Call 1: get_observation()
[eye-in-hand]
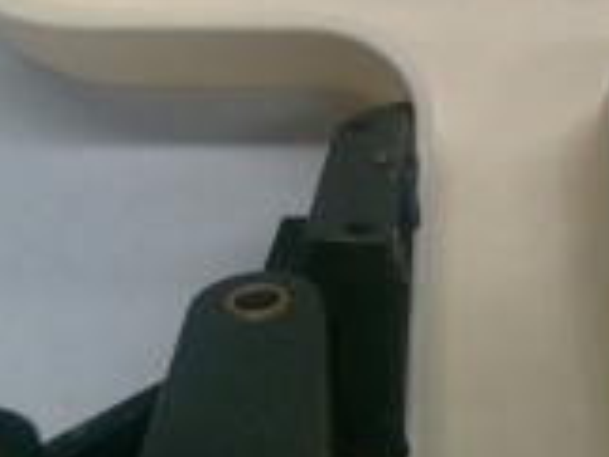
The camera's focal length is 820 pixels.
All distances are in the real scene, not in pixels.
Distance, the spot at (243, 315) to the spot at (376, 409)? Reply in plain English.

Somewhere around 1.7 centimeters.

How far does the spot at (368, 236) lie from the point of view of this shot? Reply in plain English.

Its depth is about 7.3 centimeters.

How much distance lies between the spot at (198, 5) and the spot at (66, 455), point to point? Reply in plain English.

Roughly 7.3 centimeters.

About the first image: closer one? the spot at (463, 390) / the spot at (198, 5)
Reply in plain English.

The spot at (463, 390) sits closer.

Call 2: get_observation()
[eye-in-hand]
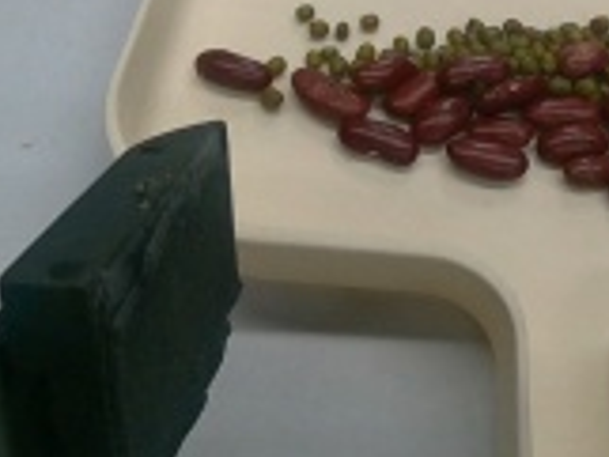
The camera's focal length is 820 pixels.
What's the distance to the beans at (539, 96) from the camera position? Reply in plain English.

The camera is 17.4 centimeters from the beans at (539, 96).

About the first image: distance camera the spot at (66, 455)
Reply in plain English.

Around 6.7 centimeters.

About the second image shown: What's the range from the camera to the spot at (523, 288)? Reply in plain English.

That's 15.4 centimeters.

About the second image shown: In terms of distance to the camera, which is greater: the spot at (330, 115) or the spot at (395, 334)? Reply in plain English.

Probably the spot at (330, 115).

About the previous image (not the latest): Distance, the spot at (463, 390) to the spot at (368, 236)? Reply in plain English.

It comes to 2.9 centimeters.

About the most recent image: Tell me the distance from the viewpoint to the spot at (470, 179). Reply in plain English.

It's about 16.9 centimeters away.

